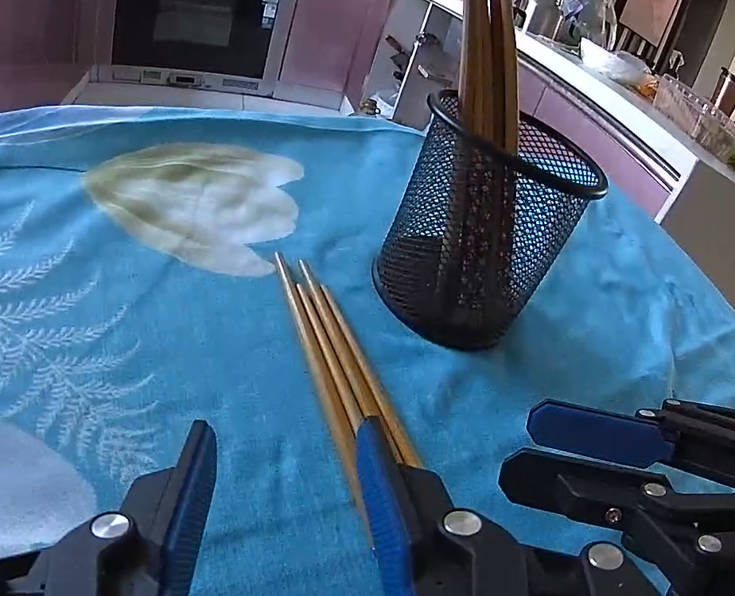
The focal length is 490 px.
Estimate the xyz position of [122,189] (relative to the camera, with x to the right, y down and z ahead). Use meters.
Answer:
(-0.130, -0.060, 0.237)

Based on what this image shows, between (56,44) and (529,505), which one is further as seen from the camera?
(56,44)

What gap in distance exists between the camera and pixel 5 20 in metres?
0.861

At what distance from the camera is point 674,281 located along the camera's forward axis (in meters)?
0.391

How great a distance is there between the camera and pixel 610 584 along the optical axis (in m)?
0.063

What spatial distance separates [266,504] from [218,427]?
33mm

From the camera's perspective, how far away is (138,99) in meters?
1.891

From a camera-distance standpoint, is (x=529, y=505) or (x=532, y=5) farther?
(x=532, y=5)

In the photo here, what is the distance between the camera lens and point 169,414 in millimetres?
157

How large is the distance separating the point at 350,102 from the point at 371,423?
237.1cm

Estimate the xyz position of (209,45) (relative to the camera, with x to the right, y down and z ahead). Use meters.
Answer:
(-0.698, -1.200, 2.002)

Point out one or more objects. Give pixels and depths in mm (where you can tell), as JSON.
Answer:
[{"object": "black mesh cup", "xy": [488, 240]}, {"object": "oven", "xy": [201, 9], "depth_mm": 1865}, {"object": "blue flowered tablecloth", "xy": [2, 288], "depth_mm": 163}]

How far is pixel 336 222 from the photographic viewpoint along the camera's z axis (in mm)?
277

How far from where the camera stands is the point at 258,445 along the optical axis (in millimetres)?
161

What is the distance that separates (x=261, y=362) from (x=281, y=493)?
56 millimetres

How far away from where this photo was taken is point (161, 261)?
0.686 feet

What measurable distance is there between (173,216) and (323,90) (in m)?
2.301

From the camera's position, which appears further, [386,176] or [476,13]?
[386,176]
